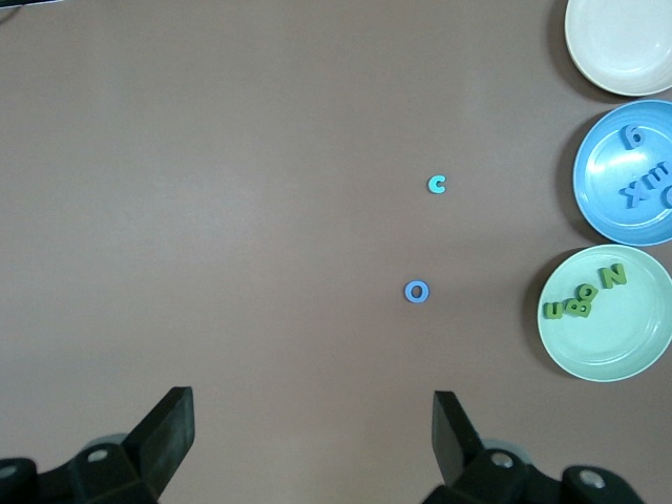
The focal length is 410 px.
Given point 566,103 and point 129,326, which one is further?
point 129,326

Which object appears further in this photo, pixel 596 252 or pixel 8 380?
pixel 8 380

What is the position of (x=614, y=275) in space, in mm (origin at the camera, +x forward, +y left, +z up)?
(576, -393, -27)

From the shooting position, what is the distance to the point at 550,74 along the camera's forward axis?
0.567 meters

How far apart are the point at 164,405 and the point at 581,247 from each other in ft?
2.016

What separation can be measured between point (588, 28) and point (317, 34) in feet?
1.235

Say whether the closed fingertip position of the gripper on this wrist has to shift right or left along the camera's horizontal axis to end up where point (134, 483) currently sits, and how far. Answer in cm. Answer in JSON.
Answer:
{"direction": "left", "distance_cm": 3.6}

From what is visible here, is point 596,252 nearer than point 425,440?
Yes

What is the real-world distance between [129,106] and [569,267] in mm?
670

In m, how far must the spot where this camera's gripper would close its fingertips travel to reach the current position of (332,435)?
0.502

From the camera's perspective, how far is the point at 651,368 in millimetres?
602

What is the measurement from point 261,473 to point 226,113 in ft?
1.781

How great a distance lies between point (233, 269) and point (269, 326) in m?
0.099

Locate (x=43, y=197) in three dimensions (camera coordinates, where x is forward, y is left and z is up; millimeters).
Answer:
(591, 434, 86)

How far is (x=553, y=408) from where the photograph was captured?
2.002ft

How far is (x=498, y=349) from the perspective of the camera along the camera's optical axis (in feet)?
1.979

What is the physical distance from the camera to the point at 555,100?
22.45 inches

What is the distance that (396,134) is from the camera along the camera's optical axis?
22.71 inches

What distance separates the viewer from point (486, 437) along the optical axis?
616 mm

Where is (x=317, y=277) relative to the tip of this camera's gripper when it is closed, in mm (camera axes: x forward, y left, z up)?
(433, 21, 31)

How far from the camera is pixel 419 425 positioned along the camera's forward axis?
2.022ft

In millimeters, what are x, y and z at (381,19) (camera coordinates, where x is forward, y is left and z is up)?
(563, -59, 331)

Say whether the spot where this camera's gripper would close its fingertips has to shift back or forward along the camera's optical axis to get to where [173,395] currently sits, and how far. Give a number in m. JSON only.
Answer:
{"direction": "back", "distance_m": 0.023}

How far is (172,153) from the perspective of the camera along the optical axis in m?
0.583

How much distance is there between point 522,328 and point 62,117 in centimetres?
73.6
